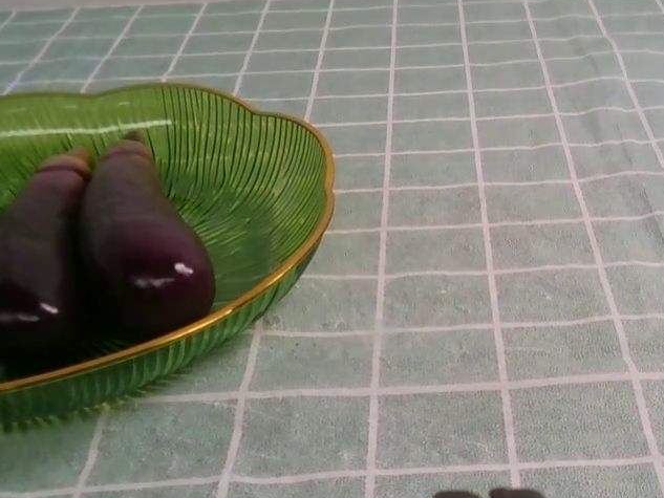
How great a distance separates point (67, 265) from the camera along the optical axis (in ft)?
1.260

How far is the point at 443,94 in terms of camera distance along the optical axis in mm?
586

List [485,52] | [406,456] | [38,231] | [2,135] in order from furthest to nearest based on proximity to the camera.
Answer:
1. [485,52]
2. [2,135]
3. [38,231]
4. [406,456]

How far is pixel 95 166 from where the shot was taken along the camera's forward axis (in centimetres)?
46.2

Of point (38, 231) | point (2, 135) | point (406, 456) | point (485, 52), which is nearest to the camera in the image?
point (406, 456)

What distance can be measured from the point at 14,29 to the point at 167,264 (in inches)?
17.75

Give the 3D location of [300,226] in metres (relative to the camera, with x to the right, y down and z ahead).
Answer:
(-0.014, -0.010, 0.427)

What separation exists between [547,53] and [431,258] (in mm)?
257

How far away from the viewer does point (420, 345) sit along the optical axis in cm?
37.6

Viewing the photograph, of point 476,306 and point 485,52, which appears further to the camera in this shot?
point 485,52

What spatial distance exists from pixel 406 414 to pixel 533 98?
28.9cm

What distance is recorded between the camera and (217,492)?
32.1 cm

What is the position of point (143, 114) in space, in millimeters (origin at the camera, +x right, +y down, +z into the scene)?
(-95, -68, 512)

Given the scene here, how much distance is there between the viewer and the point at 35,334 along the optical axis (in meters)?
0.362

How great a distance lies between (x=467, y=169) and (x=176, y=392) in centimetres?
21.0

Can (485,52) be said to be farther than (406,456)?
Yes

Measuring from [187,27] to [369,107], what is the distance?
0.678ft

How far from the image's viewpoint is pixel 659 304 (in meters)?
0.382

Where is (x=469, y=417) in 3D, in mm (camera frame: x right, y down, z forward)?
(49, 61, 337)

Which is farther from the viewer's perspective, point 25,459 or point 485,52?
point 485,52

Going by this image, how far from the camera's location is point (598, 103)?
55.5cm

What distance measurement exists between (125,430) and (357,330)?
9.7cm

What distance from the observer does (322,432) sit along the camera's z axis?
341 mm
